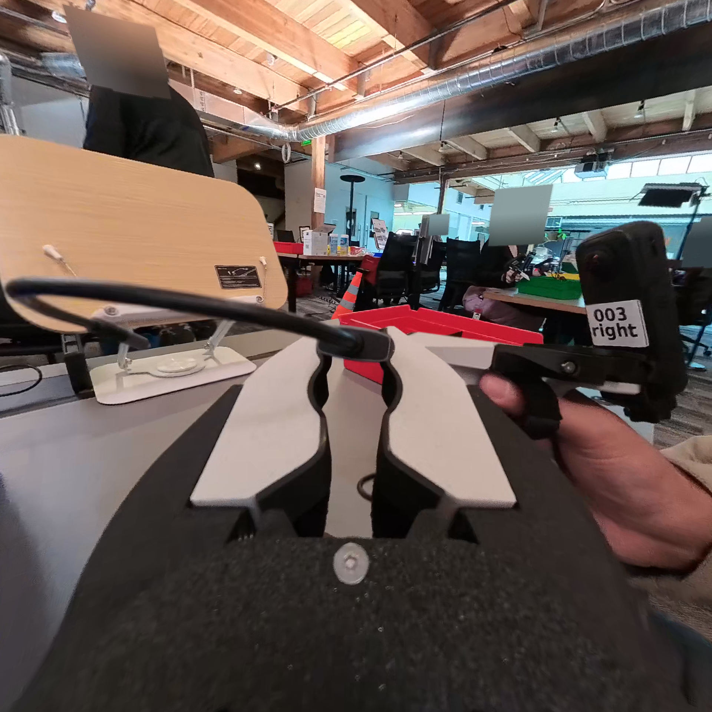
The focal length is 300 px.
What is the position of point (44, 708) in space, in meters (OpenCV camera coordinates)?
(-0.040, 0.045, 0.038)

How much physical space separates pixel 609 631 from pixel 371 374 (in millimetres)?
479

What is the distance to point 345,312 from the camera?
2.303 metres

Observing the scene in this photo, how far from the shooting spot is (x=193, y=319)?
0.424 meters

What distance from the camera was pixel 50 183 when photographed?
350 millimetres

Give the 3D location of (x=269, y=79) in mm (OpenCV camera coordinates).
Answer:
(-1378, -4413, 4775)

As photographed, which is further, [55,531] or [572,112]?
[572,112]

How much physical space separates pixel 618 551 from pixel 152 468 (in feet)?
0.782

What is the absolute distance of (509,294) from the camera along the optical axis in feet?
5.675

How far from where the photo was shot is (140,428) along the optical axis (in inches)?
14.12

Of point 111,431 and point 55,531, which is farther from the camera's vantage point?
point 111,431

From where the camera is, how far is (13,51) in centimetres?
349.5

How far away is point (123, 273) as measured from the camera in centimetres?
37.9

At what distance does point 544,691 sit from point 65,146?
58.7 centimetres

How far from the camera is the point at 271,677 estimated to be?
3.8 centimetres

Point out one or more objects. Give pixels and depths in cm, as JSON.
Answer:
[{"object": "red bin", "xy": [443, 322], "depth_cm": 61.7}, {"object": "tilted wooden book stand", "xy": [127, 231], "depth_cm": 39.3}, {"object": "USB hub", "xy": [372, 345], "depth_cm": 9.8}, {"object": "grey table", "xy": [77, 443], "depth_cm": 32.8}]

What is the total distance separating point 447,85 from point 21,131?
19.780 feet

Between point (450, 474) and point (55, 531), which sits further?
point (55, 531)
